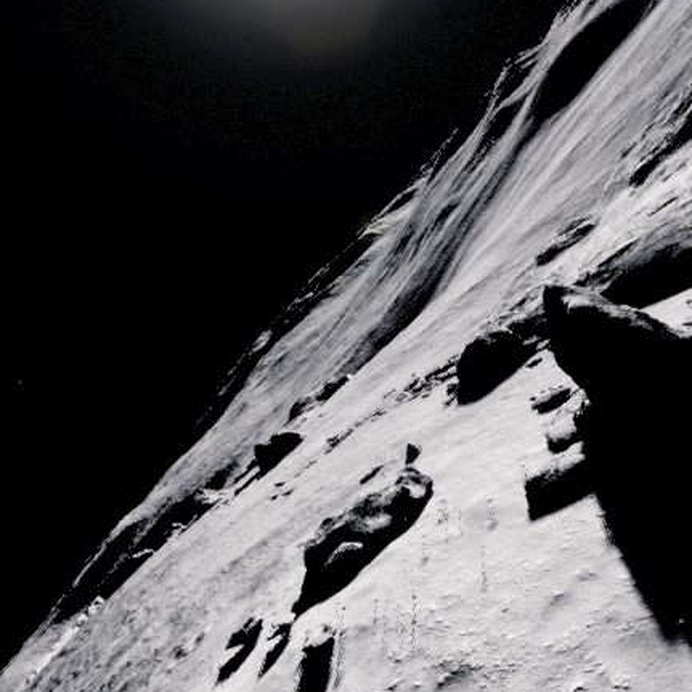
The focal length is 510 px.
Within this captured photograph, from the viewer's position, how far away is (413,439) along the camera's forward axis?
65.6 feet

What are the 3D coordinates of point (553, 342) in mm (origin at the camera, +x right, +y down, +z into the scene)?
(3877, -75, 9183)

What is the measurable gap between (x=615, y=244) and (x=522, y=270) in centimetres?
1472

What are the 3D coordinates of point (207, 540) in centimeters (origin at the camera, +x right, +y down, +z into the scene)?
(-917, 1318, 3683)

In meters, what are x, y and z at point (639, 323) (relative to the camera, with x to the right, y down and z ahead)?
(4.27, -0.33, 7.02)

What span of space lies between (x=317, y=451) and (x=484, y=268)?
3208cm

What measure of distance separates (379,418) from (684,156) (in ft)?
76.2

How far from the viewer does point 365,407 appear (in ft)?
135

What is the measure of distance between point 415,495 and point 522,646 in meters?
5.80

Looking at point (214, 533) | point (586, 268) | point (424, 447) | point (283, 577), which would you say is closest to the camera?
point (283, 577)

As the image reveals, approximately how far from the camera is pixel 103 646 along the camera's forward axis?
119 feet

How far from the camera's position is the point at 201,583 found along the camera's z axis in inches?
1034

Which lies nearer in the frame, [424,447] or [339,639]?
[339,639]

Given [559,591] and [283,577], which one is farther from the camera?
[283,577]

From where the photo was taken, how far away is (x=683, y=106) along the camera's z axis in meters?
30.7

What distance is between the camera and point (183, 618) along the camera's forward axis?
23.0 meters

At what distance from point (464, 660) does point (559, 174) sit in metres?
72.6

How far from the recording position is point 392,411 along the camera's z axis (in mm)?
31765

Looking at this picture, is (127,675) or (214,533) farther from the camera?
(214,533)

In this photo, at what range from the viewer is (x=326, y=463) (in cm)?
3026

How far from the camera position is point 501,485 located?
29.5 feet

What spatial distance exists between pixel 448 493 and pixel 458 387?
13888mm

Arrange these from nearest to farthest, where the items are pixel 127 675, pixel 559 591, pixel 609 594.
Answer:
pixel 609 594 < pixel 559 591 < pixel 127 675
